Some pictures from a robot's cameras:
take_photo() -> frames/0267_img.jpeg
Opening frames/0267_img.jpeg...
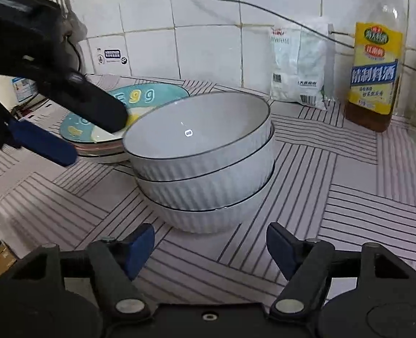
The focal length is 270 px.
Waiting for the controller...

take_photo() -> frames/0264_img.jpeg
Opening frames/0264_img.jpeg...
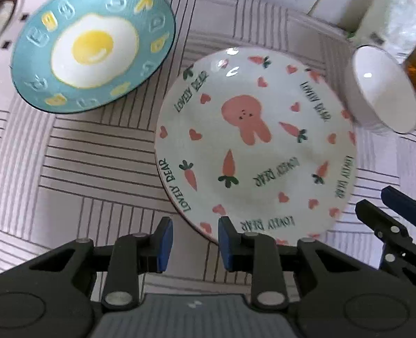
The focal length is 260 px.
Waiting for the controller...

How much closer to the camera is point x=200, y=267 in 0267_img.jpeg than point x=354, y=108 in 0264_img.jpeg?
4.7 centimeters

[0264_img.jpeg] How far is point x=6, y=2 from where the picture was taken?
26.6 centimeters

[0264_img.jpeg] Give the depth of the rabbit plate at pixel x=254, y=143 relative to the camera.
25.1 centimeters

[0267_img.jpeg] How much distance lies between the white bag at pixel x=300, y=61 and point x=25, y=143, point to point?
39.8 centimeters

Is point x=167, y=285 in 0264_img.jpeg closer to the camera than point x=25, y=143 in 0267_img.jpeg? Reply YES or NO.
NO

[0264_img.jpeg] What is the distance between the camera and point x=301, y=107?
26.4 centimeters

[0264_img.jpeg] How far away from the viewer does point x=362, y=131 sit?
29.5 centimeters

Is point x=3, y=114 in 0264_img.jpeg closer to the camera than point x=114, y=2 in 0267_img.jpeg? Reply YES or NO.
YES

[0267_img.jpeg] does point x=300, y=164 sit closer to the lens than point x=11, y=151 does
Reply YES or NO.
YES

